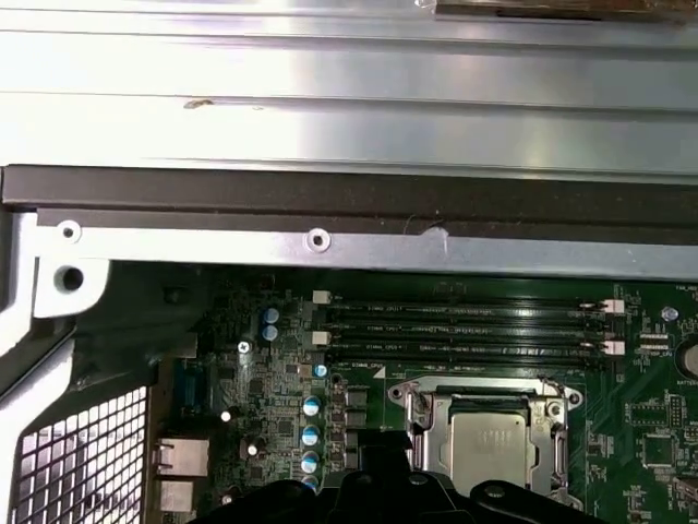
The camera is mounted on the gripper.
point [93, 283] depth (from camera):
8.7 cm.
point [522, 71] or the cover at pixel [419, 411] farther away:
Point [522, 71].
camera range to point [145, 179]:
8.5 cm.
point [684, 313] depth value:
23.2 cm.
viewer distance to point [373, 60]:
26.9 cm.
